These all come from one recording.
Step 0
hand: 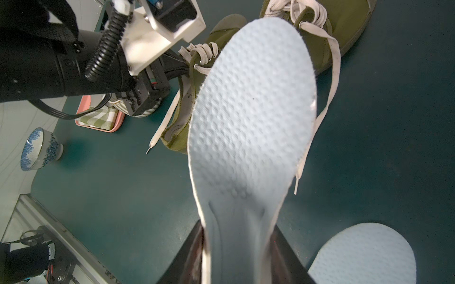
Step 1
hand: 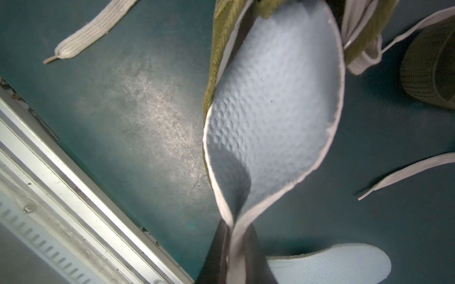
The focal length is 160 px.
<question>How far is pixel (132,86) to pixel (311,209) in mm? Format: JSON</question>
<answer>{"estimate_mm": 251}</answer>
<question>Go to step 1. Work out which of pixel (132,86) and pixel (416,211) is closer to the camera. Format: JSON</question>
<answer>{"estimate": "pixel (132,86)"}</answer>
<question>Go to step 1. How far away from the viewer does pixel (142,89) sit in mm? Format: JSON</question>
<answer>{"estimate_mm": 172}</answer>
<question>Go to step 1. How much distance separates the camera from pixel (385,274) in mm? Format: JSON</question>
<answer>{"estimate_mm": 225}</answer>
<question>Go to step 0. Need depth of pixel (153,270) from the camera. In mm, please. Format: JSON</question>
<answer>{"estimate_mm": 286}</answer>
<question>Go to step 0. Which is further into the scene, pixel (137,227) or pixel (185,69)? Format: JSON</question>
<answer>{"estimate": "pixel (137,227)"}</answer>
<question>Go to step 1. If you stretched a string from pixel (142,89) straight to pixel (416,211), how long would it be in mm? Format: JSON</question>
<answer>{"estimate_mm": 364}</answer>
